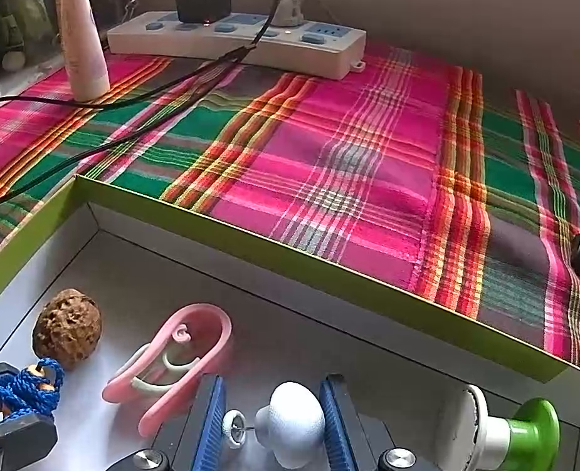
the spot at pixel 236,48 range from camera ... 30.0 cm
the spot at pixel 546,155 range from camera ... 24.3 cm
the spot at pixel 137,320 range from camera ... 14.0 cm
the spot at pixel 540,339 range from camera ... 14.0 cm
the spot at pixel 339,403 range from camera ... 9.6 cm
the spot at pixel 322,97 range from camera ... 26.5 cm
